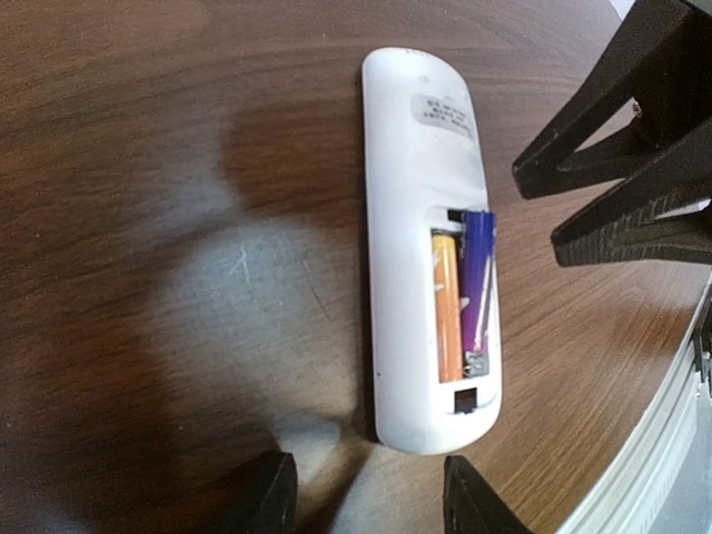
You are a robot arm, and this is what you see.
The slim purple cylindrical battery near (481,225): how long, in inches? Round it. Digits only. 2
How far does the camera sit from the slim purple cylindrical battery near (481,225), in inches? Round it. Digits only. 4
